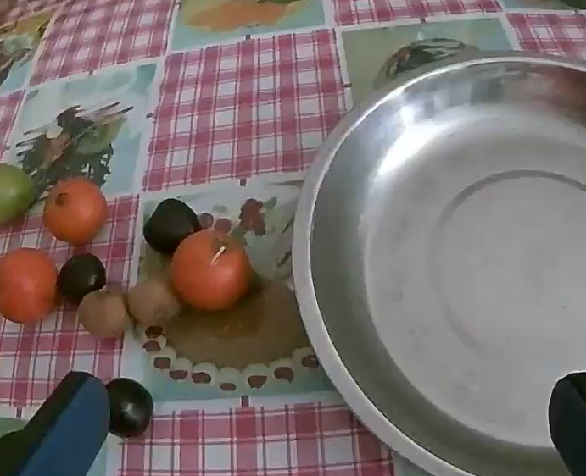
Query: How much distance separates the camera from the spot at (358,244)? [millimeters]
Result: 252 mm.
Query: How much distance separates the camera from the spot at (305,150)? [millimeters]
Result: 295 mm.
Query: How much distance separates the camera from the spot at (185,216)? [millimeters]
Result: 260 mm.
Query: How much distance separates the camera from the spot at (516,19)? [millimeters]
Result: 330 mm.
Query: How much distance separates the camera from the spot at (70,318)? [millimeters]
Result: 263 mm.
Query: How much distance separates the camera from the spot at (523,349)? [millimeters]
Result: 217 mm.
